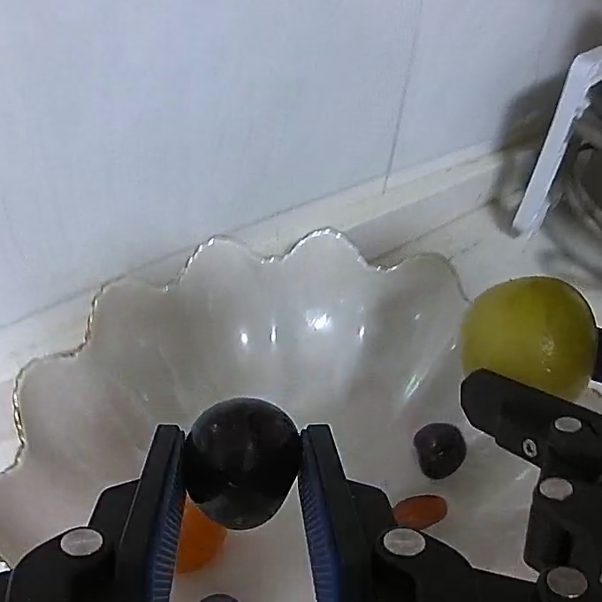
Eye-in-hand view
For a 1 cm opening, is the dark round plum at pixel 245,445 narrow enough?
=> No
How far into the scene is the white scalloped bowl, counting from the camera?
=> ~30.4 cm
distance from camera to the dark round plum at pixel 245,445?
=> ~10.9 cm
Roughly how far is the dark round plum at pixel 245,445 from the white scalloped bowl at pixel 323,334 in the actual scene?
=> ~20.0 cm
